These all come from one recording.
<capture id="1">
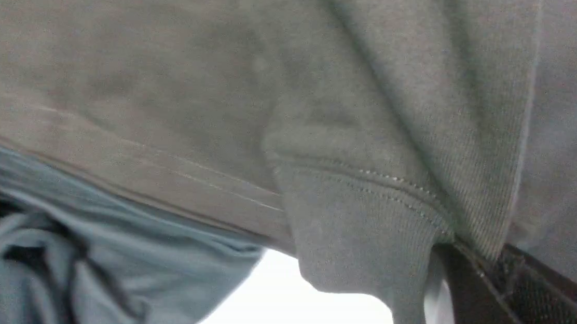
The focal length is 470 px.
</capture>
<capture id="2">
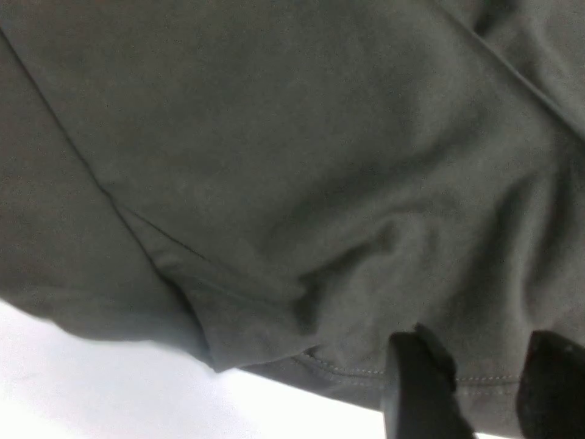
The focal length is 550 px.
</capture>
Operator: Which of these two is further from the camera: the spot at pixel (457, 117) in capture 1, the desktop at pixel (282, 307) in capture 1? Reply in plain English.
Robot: Comparing how far the spot at pixel (457, 117) in capture 1 and the desktop at pixel (282, 307) in capture 1 are from the camera, the farther is the desktop at pixel (282, 307) in capture 1.
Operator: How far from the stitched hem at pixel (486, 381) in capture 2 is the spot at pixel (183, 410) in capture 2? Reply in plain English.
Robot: The stitched hem at pixel (486, 381) in capture 2 lies at a distance from the spot at pixel (183, 410) in capture 2 of about 14.5 cm.
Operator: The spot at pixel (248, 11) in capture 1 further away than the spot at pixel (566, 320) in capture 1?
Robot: Yes.
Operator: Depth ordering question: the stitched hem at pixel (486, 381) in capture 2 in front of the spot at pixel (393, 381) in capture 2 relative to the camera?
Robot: No.
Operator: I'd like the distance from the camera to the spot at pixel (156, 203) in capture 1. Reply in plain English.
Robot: The spot at pixel (156, 203) in capture 1 appears at a camera distance of 21.2 cm.
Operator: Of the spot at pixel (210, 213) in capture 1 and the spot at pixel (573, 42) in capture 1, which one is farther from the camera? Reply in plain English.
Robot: Between the spot at pixel (573, 42) in capture 1 and the spot at pixel (210, 213) in capture 1, the object deeper in the scene is the spot at pixel (210, 213) in capture 1.
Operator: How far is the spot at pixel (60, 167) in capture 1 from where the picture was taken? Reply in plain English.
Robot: Measured from the camera, the spot at pixel (60, 167) in capture 1 is 21.8 cm away.
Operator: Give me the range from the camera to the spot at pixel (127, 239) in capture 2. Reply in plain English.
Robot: The range from the camera to the spot at pixel (127, 239) in capture 2 is 26.3 cm.
